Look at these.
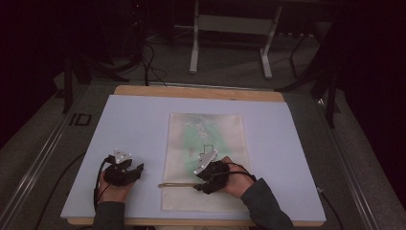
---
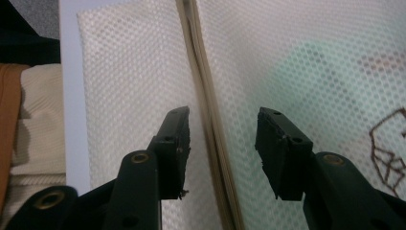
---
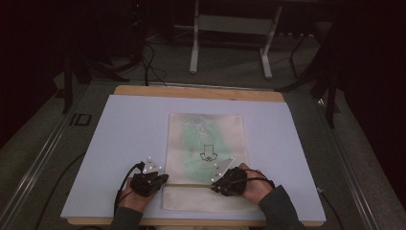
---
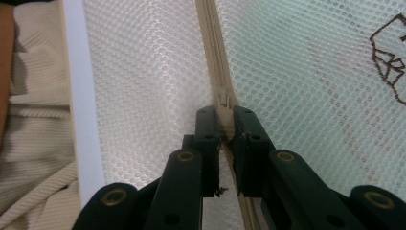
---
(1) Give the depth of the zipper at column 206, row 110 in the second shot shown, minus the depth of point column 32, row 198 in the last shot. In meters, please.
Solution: -0.047 m.
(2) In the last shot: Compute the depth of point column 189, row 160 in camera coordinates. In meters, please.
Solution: About 0.067 m.
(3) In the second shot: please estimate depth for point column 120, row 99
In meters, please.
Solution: About 0.143 m.
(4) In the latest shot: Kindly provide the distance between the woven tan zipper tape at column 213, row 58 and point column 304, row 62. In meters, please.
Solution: About 0.062 m.
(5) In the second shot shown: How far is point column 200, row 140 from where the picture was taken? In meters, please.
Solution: About 0.136 m.
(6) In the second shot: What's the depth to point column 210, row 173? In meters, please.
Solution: About 0.132 m.
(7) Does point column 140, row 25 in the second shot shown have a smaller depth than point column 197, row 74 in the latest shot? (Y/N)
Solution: N.
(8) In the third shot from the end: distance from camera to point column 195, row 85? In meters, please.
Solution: About 0.144 m.
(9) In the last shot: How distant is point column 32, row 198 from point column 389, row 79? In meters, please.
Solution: About 0.296 m.
